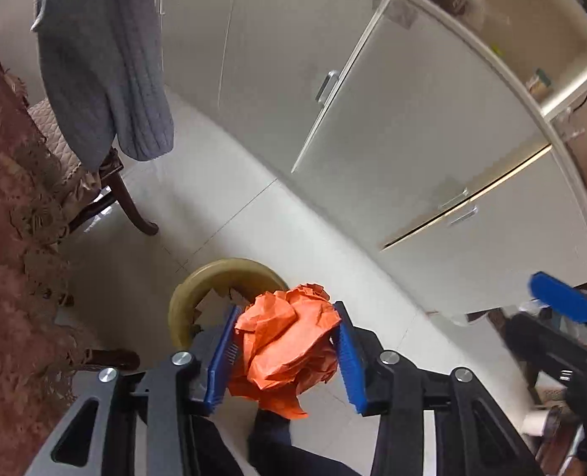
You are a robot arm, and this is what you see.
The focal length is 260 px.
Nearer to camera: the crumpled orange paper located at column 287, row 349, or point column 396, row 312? The crumpled orange paper located at column 287, row 349.
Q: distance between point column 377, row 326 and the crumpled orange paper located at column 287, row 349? About 90.3 cm.
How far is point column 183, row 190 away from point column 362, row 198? About 61.1 cm.
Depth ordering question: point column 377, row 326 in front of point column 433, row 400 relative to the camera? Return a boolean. False
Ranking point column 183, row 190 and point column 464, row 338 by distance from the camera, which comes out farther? Point column 464, row 338.
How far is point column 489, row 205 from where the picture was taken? About 47.3 cm.
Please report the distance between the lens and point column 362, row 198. About 77.1 cm.
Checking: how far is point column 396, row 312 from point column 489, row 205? About 59.0 cm.
